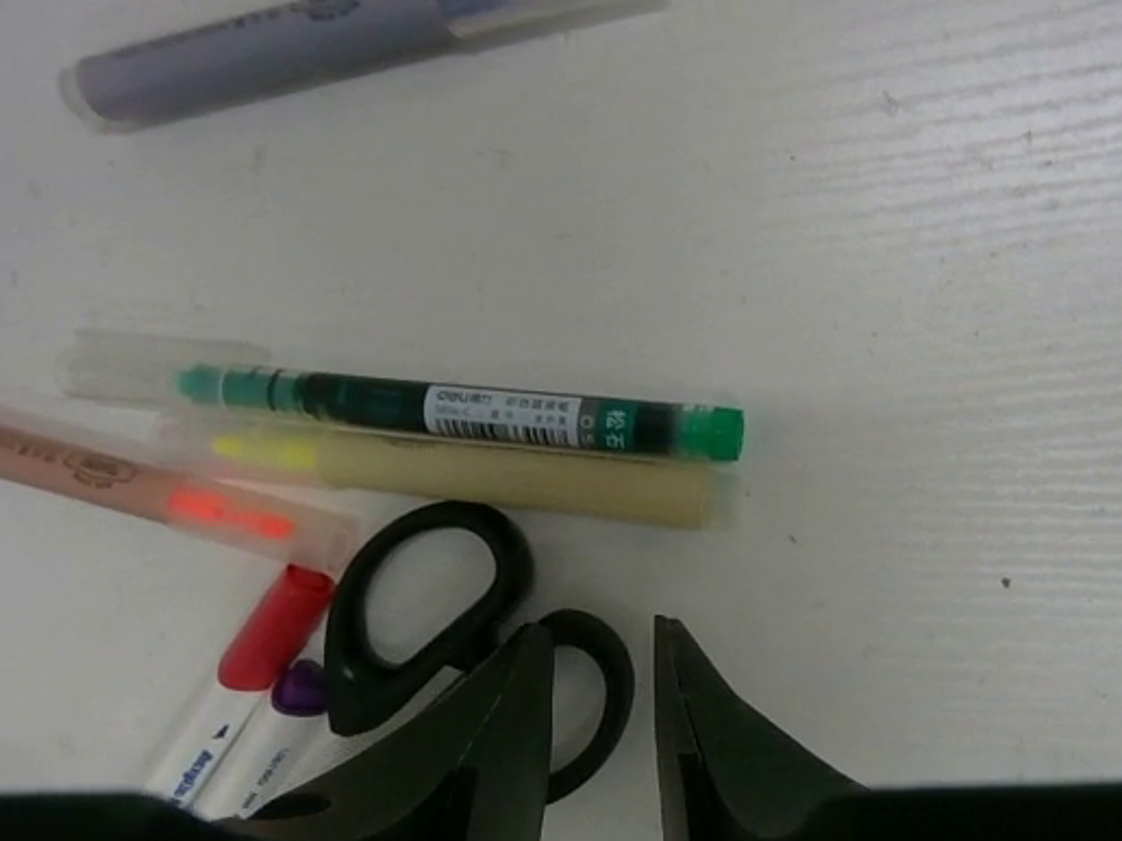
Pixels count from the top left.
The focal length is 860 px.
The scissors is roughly 3.0 cm across.
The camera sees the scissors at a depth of 17.8 cm.
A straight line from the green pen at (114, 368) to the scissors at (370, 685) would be 8.6 cm long.
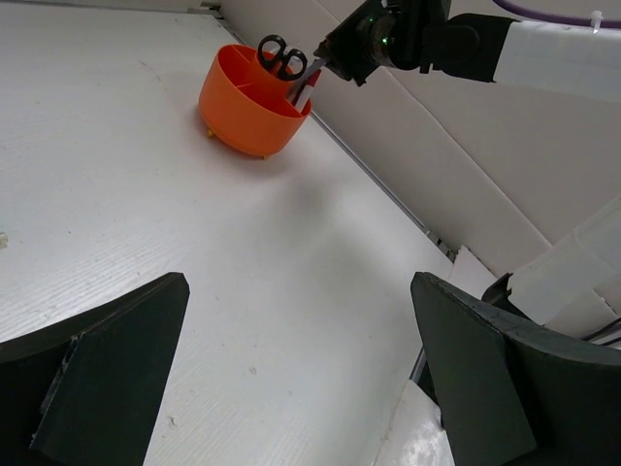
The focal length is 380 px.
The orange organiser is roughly 13.8 cm across.
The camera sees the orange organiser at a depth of 49.0 cm.
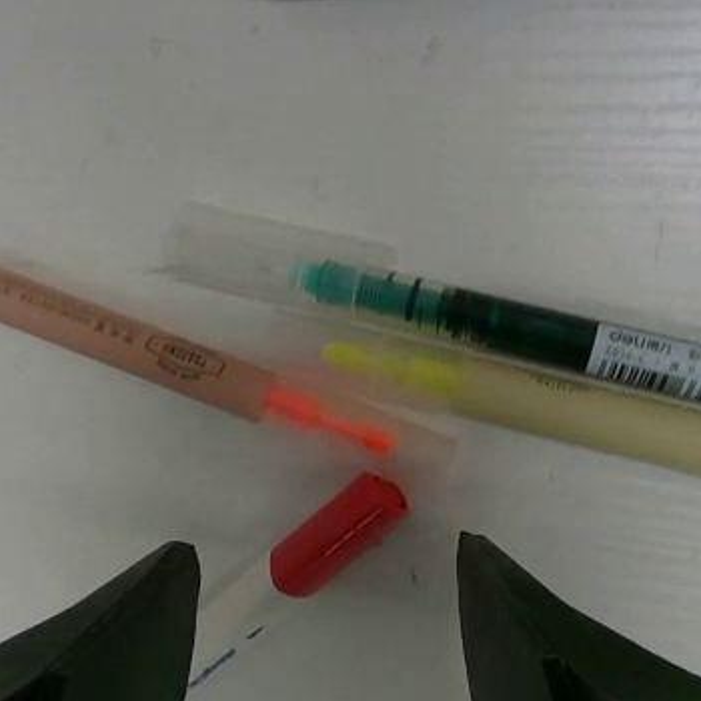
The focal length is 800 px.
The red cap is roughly 1.2 cm across.
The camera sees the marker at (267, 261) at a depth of 15.3 cm.
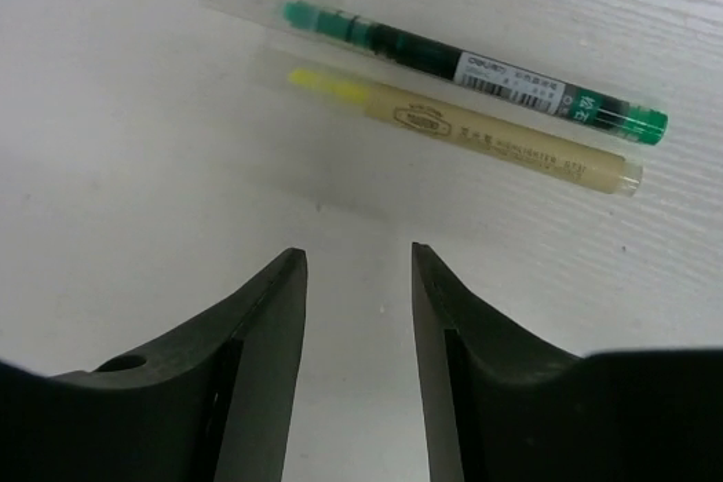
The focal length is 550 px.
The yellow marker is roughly 1.1 cm across.
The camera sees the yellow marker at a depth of 16.1 cm.
